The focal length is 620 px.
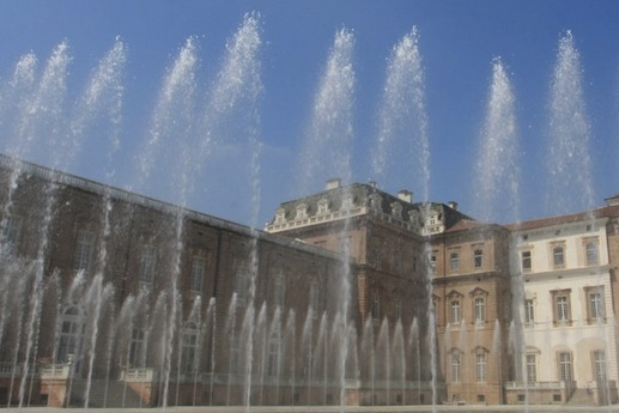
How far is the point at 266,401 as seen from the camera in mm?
39868

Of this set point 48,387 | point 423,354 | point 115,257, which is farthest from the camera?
point 423,354

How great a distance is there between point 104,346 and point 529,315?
3289cm

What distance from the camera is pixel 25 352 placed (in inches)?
1299

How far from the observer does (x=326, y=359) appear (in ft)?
156

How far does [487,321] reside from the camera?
51450mm

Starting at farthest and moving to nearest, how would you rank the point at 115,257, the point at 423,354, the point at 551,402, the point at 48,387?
the point at 423,354
the point at 551,402
the point at 115,257
the point at 48,387

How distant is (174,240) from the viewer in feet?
133

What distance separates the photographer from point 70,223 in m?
36.1

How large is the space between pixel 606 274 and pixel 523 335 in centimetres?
857

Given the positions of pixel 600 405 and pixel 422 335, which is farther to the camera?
pixel 422 335

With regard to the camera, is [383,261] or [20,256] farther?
[383,261]

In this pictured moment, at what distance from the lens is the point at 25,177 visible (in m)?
35.4

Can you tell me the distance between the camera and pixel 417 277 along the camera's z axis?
5601cm

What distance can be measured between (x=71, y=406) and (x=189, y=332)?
1050 centimetres

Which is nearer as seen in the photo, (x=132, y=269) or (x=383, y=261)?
(x=132, y=269)

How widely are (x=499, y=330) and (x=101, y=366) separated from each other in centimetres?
3086

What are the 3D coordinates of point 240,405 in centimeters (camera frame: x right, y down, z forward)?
(-386, 1169, 3769)

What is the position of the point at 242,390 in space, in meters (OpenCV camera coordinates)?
(-3.88, 11.30, 39.24)

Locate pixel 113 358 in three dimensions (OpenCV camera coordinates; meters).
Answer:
(-10.78, 8.56, 37.16)

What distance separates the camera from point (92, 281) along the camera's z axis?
36753 mm

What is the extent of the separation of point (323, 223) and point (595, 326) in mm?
25294

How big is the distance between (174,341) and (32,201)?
38.3 feet
